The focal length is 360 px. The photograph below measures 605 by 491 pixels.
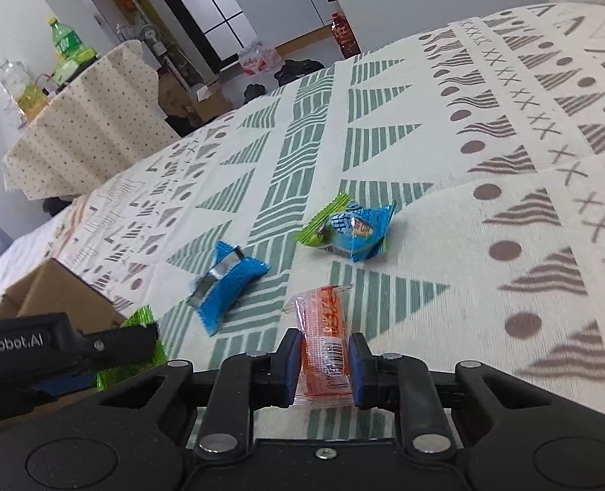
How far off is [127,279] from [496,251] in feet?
1.12

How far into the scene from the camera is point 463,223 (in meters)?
0.19

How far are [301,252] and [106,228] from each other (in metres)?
0.43

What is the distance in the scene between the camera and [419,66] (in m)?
0.35

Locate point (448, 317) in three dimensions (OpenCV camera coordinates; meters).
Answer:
(0.069, 0.034, 0.161)

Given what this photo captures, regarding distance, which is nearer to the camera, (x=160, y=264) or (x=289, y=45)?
(x=160, y=264)

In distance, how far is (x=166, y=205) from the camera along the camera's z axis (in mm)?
444

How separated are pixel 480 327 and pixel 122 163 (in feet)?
3.15

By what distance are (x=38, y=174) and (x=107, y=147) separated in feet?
0.72

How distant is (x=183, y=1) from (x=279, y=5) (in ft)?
3.56

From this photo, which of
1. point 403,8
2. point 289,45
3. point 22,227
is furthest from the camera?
point 289,45

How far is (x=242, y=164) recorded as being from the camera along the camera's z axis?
0.40 m

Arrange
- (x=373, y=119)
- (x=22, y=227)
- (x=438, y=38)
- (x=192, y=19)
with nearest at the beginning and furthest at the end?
1. (x=373, y=119)
2. (x=438, y=38)
3. (x=22, y=227)
4. (x=192, y=19)

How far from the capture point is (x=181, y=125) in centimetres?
141.4

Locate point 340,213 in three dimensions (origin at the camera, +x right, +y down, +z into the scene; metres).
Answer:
(0.023, -0.020, 0.219)

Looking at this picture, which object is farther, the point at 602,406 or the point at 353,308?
the point at 353,308

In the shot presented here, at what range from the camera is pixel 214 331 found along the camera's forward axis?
0.769ft

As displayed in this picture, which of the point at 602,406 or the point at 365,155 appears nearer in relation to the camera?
the point at 602,406

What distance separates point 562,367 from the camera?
4.51 inches

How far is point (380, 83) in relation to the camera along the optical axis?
0.36 metres

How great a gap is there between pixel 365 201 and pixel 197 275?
14.7 cm

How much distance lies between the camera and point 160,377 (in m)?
0.08

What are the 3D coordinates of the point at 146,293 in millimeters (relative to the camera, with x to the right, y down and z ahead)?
(-147, 45, 316)
